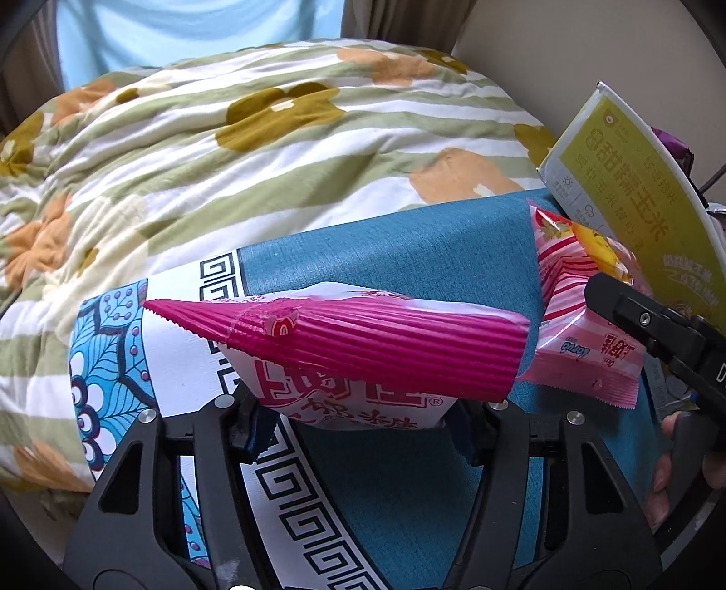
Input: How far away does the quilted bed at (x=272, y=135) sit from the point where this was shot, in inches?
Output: 16.4
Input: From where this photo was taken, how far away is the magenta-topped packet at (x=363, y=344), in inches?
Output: 2.4
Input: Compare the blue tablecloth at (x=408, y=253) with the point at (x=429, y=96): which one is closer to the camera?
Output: blue tablecloth at (x=408, y=253)
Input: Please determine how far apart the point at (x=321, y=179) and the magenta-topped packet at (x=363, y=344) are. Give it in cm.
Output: 35.7
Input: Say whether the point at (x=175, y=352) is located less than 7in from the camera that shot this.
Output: yes
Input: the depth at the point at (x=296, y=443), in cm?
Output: 10.3
